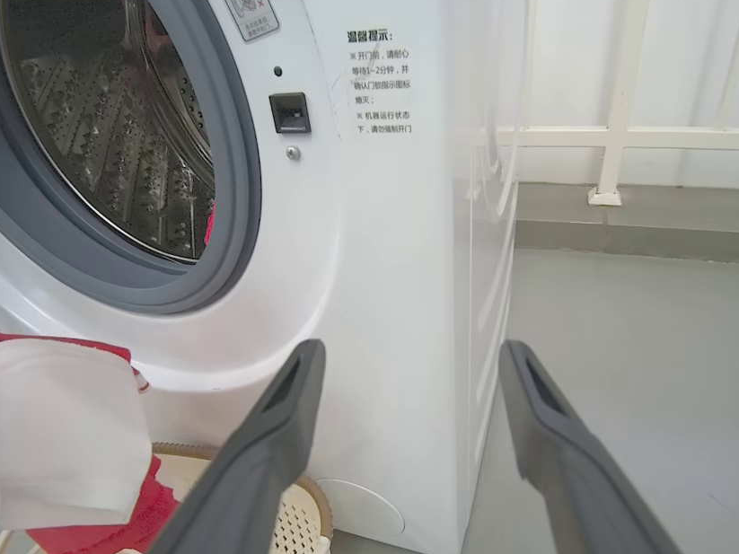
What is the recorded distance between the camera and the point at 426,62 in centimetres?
20.9

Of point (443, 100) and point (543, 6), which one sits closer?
point (443, 100)

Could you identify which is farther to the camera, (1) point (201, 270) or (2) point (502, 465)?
(2) point (502, 465)

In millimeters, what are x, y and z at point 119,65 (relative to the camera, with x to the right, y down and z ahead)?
(-361, -306, 678)

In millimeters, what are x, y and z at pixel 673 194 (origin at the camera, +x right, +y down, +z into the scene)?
(771, -213, 1089)

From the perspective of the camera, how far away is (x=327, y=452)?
1.315ft

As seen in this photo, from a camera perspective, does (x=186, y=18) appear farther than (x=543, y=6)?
No

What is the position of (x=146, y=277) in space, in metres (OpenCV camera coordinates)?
(-0.214, 0.002, 0.436)

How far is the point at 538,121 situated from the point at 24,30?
1032mm

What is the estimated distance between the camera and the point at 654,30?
0.971 m

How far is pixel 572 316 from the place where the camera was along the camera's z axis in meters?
0.826

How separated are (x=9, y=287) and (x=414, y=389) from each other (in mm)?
447

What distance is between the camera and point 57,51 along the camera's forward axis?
0.573m

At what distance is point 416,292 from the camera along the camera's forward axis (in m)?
0.274

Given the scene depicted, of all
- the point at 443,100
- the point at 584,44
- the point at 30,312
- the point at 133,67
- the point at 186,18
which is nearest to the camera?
the point at 443,100

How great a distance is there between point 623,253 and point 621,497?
109.2cm

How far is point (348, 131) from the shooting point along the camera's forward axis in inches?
9.34

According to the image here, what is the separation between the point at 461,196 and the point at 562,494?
0.690 ft

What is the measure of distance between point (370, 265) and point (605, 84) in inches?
41.24

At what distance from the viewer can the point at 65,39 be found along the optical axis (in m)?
0.581

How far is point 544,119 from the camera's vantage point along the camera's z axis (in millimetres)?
1134

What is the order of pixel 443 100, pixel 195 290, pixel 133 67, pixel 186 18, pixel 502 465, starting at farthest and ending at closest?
pixel 133 67, pixel 502 465, pixel 195 290, pixel 186 18, pixel 443 100

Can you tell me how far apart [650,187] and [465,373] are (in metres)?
1.104
